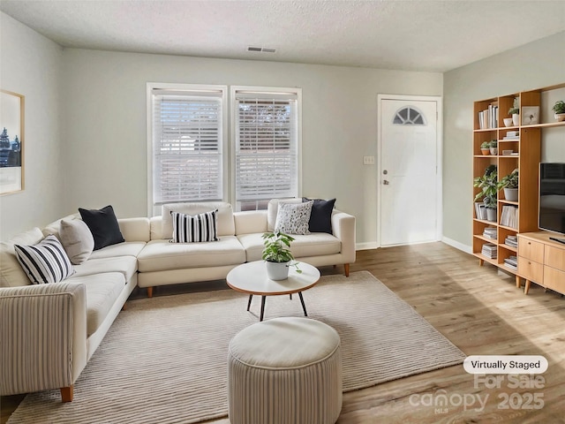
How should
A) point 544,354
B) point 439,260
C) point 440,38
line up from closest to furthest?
point 544,354
point 440,38
point 439,260

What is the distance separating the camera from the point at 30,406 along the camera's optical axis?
191cm

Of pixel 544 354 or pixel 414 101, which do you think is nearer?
pixel 544 354

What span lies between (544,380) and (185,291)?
9.60ft

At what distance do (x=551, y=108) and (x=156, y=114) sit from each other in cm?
427

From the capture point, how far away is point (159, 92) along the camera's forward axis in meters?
4.35

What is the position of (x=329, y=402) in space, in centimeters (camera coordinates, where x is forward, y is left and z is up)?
(168, -22, -88)

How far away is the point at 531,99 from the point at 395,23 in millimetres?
1659

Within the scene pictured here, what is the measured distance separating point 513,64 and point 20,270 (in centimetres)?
503

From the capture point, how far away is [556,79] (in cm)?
358

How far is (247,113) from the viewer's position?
4.63 m

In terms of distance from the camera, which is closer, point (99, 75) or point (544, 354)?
point (544, 354)

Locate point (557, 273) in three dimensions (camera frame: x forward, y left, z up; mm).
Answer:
(3135, -2363, -527)

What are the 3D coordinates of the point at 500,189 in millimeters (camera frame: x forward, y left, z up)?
(4023, -2410, 248)

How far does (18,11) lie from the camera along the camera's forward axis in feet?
10.0

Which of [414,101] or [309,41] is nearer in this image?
[309,41]

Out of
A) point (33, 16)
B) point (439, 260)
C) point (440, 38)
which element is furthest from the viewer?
point (439, 260)

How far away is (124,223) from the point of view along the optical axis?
385 centimetres

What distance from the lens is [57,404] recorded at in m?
1.94

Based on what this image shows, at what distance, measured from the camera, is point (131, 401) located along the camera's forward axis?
6.45 ft

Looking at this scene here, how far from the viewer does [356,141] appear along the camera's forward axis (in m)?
5.02

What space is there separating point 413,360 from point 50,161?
12.9ft

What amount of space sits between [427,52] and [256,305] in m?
3.45
